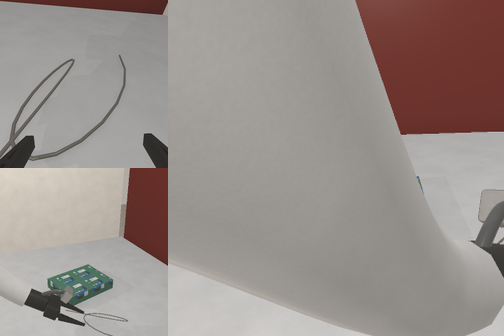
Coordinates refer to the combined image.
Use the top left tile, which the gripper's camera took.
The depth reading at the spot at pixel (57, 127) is 12.3 centimeters.
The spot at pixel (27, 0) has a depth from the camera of 50.9 centimeters.
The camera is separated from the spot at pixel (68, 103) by 14.7 centimeters.
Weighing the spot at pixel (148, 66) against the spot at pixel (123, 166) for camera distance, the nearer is the spot at pixel (123, 166).
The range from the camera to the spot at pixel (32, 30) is 29.5 centimeters.
